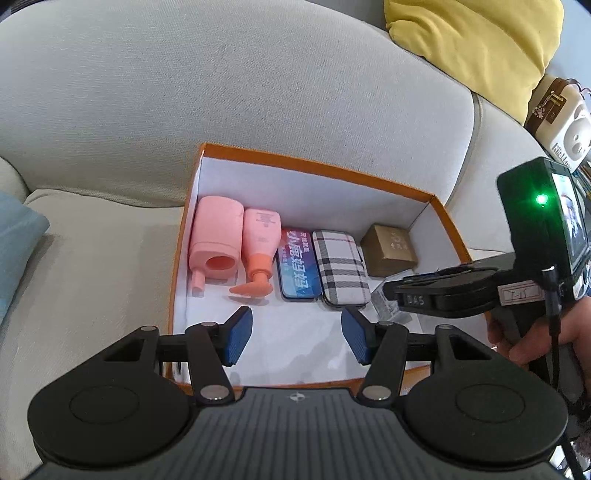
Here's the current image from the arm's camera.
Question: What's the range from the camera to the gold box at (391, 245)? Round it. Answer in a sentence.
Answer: Seen from the camera, the gold box at (391, 245) lies at a depth of 33 cm.

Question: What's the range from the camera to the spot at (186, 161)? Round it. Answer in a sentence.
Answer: Seen from the camera, the spot at (186, 161) lies at a depth of 30 cm.

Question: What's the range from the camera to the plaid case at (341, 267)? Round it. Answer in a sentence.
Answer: Seen from the camera, the plaid case at (341, 267) lies at a depth of 31 cm.

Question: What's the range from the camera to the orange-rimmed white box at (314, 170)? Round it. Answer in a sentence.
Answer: Seen from the camera, the orange-rimmed white box at (314, 170) lies at a depth of 28 cm.

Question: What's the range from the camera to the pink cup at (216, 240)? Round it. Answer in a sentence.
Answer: Seen from the camera, the pink cup at (216, 240) lies at a depth of 24 cm.

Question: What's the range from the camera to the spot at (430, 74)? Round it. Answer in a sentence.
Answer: Seen from the camera, the spot at (430, 74) lies at a depth of 29 cm.

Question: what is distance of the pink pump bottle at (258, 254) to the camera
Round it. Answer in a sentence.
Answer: The distance between the lens and the pink pump bottle at (258, 254) is 27 cm.

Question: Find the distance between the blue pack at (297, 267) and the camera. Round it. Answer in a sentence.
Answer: The blue pack at (297, 267) has a depth from the camera of 30 cm.

